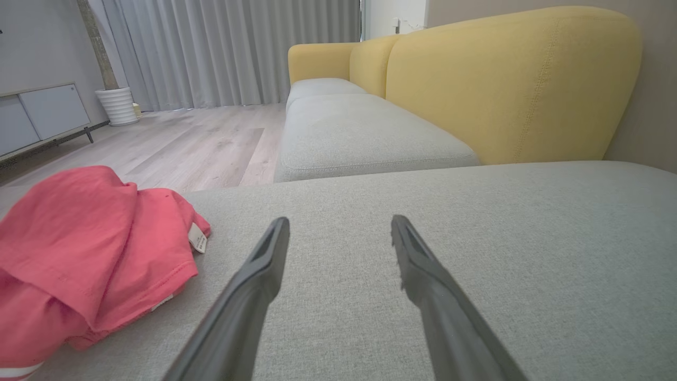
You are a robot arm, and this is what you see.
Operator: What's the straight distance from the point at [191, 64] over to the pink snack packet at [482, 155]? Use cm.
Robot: This image doesn't seem to have a pink snack packet in it.
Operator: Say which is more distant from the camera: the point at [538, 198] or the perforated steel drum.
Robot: I don't see any perforated steel drum in this image.
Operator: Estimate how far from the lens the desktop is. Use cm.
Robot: This photo doesn't show any desktop.
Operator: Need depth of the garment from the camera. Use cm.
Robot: 20.8 cm
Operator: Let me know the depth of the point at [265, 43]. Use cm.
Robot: 329.1 cm
